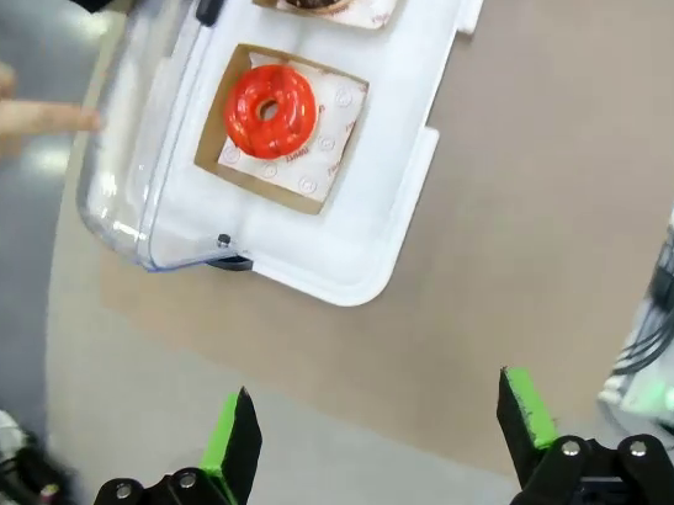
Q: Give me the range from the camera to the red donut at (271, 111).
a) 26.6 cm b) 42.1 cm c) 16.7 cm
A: b)
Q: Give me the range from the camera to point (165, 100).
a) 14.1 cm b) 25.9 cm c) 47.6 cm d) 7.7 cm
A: b)
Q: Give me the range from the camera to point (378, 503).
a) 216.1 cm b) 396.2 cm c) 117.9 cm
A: c)
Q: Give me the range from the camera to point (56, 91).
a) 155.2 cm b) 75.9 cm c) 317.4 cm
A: a)
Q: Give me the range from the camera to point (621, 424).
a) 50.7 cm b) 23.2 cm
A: a)
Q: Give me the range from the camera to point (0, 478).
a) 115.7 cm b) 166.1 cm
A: b)
